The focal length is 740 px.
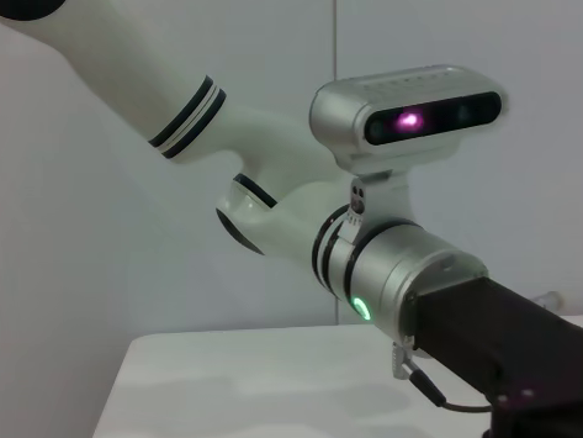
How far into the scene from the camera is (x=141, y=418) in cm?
57.2

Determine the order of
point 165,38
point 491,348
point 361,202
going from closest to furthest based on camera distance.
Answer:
point 491,348 → point 361,202 → point 165,38

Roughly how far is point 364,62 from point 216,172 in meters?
0.18

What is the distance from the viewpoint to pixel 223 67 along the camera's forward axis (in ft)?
2.35

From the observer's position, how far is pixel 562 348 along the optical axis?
0.34 meters

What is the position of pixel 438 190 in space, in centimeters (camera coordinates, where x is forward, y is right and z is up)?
(77.4, 15.1, 2.9)

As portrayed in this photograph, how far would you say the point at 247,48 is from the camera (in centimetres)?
71.3

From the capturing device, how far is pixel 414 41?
2.403 feet

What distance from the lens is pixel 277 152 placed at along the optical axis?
0.51 meters

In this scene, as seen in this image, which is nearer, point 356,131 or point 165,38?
point 356,131

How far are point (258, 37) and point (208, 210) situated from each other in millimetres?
175

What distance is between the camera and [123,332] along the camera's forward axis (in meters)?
0.77

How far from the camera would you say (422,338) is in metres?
0.39

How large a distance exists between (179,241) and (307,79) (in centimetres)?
20.5

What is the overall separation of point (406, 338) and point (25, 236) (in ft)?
1.53

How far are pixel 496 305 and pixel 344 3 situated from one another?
42.0 cm

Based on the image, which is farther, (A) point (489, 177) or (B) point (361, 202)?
(A) point (489, 177)

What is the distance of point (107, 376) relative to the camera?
77.2cm

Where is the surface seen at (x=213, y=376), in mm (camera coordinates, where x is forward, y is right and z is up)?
(657, -69, -140)

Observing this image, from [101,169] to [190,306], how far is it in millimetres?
166

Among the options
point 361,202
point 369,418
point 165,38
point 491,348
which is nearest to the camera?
point 491,348

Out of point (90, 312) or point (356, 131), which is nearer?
point (356, 131)

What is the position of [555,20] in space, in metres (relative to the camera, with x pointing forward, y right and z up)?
(0.748, 0.258, 0.194)
